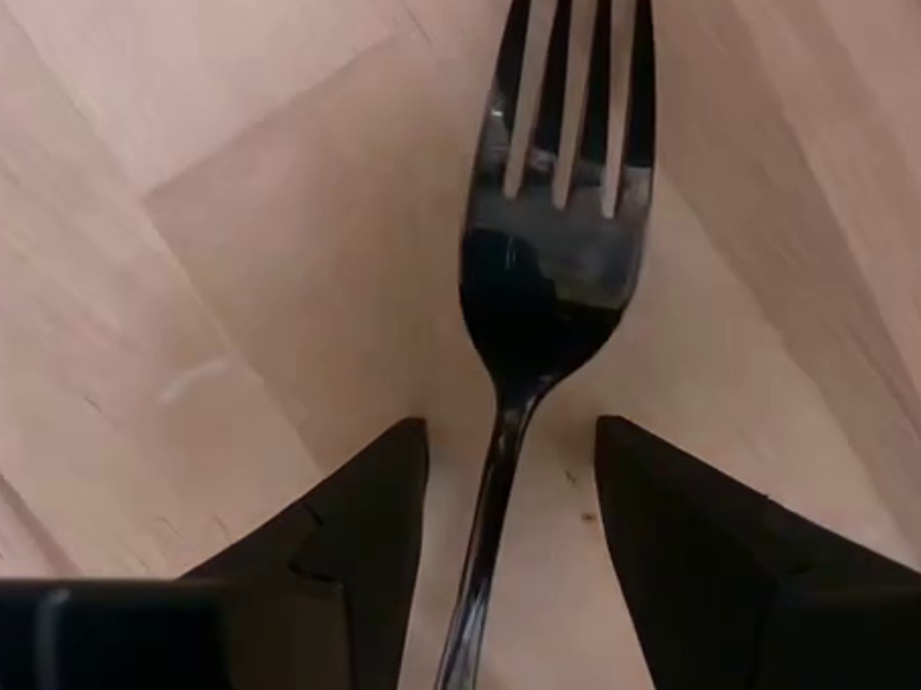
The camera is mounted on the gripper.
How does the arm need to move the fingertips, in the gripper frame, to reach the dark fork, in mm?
Right 3 mm / up 32 mm / back 4 mm
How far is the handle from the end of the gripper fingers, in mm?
12 mm
